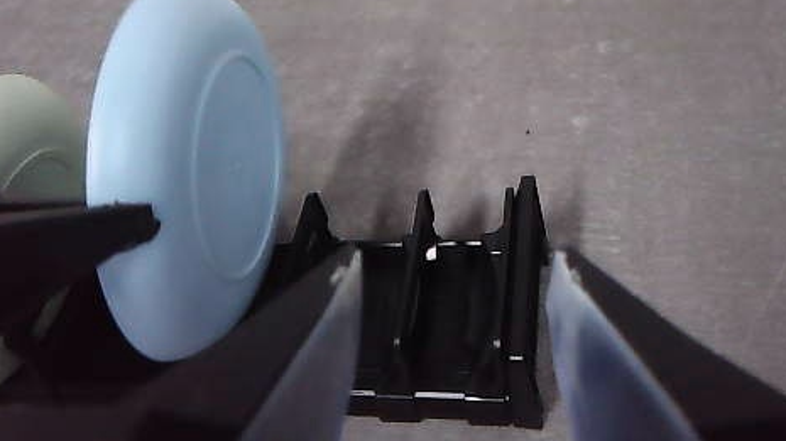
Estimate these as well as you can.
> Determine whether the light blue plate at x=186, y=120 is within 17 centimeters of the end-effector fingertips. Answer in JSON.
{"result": false}
